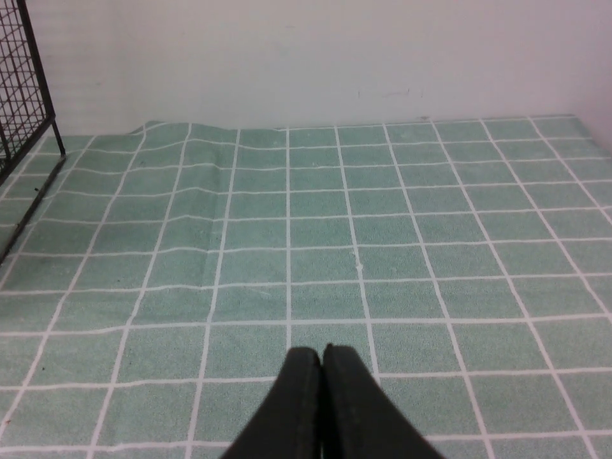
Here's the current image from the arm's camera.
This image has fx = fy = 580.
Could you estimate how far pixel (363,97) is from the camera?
23.3 inches
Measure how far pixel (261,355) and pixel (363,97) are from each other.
13.4 inches
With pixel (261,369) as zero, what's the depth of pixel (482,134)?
9.9 inches
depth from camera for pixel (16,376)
12.9 inches
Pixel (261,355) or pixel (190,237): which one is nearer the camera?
Pixel (261,355)
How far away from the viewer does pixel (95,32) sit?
21.3 inches
